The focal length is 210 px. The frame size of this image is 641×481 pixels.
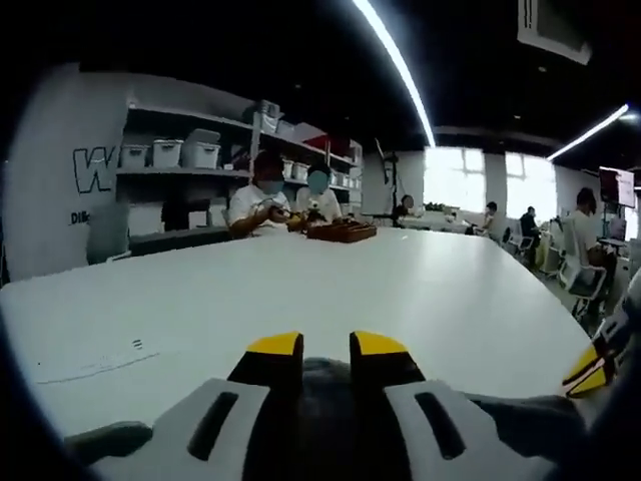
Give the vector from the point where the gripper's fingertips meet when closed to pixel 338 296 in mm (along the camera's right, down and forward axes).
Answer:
(28, 53, 263)

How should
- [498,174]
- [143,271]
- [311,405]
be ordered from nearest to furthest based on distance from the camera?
1. [311,405]
2. [143,271]
3. [498,174]

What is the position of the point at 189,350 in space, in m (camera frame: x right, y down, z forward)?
(-0.163, 0.132, 0.194)

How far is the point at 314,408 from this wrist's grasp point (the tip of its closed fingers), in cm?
8.8

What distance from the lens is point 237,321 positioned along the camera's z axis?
0.279 meters

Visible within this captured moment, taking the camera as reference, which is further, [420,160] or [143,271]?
[420,160]

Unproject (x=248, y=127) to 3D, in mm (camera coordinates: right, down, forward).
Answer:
(-859, -1284, 2069)

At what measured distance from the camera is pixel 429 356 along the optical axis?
20.2 centimetres

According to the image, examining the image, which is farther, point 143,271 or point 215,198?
point 215,198

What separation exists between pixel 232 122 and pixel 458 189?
5158mm

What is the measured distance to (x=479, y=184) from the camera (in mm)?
4275

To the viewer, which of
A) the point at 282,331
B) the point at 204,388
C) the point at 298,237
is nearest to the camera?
the point at 204,388

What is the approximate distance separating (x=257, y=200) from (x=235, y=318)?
1.148 metres

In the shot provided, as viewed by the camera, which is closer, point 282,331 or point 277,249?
point 282,331

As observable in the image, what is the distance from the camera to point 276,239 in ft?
3.223

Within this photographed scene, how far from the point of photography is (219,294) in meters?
0.363

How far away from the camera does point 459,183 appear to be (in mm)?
4540

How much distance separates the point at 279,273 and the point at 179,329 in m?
0.300

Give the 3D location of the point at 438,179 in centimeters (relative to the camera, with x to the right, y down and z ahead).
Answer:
(292.6, -156.1, 475.2)

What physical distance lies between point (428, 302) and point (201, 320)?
1.260ft

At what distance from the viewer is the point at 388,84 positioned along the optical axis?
256.3 cm

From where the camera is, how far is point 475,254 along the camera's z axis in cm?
72.6

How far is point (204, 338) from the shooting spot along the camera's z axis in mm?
224

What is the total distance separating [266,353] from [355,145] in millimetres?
5232

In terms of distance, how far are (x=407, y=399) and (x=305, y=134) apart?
4.347 m

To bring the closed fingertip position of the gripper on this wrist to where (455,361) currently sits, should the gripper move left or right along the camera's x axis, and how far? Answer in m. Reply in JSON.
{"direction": "right", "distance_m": 0.154}

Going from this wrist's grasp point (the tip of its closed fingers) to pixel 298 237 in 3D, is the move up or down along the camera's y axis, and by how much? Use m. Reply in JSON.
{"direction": "up", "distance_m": 0.064}
